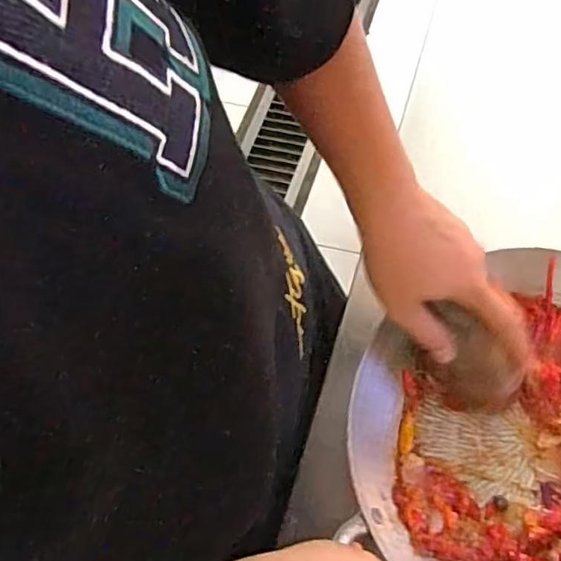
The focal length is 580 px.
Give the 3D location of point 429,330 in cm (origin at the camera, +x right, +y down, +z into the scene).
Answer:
(10.8, 3.6, 40.9)

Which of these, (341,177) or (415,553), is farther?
(415,553)

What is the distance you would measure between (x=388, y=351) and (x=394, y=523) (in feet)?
0.424

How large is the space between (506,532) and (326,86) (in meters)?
0.345

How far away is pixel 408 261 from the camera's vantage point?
0.386m

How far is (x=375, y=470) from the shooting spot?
440 millimetres

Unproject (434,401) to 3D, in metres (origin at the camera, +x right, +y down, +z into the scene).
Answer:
(0.131, 0.102, 0.481)

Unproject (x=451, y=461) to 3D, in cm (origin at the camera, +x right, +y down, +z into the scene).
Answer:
(13.8, 14.4, 45.9)

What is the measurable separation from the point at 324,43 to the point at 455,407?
311 mm

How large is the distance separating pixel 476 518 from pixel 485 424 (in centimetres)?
7.0

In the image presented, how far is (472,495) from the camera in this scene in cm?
44.4

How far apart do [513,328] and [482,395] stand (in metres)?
0.077

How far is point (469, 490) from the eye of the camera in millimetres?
446

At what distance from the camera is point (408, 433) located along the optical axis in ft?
1.546

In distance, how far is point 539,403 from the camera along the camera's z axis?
0.454 meters

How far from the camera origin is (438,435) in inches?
18.50

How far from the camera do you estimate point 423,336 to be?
1.351ft

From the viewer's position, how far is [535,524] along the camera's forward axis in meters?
0.417

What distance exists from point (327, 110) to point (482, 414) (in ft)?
0.937
